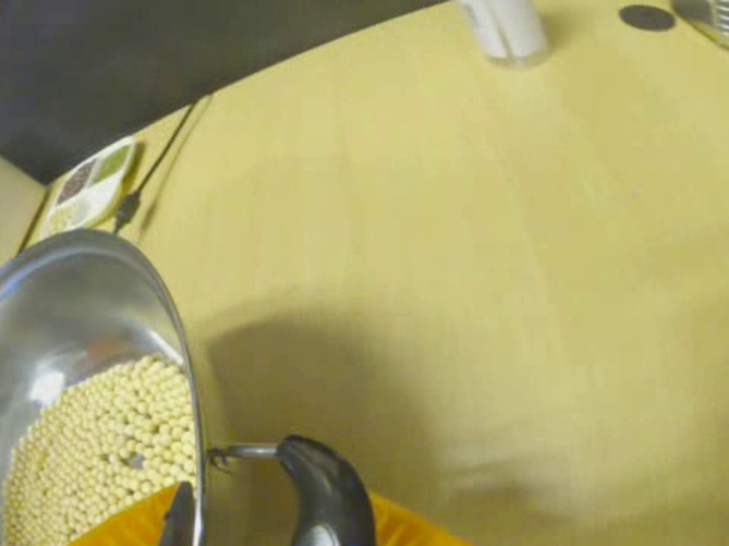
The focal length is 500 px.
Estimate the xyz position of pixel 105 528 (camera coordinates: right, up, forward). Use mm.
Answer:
(-62, -75, 96)

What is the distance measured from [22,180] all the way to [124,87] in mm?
257

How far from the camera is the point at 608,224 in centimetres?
26.4

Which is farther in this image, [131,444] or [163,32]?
[163,32]

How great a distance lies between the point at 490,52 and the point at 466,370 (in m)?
0.289

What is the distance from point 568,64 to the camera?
34.4cm

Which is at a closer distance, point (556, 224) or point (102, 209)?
point (556, 224)

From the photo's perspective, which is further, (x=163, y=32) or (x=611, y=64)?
(x=163, y=32)

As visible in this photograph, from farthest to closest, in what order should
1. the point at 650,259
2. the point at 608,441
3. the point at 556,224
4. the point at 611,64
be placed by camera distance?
the point at 611,64
the point at 556,224
the point at 650,259
the point at 608,441

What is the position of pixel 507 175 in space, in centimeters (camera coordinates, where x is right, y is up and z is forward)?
(9.7, 7.3, 31.4)

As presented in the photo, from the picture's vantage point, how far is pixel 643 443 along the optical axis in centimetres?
19.4

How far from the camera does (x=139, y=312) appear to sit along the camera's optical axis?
0.240m

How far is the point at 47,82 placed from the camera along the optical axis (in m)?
0.522

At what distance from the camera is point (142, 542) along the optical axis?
0.306 ft

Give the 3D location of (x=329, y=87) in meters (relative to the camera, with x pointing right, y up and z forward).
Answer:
(-0.027, 0.212, 0.463)

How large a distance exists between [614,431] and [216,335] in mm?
271

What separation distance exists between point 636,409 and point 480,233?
150 mm

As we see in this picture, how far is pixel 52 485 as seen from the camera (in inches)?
8.47

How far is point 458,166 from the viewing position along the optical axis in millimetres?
336

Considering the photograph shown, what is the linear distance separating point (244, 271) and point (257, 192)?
0.092 meters

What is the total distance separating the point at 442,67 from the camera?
40.6 centimetres

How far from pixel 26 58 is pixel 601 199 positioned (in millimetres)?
673

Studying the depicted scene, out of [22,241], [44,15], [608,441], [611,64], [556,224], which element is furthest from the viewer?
[22,241]
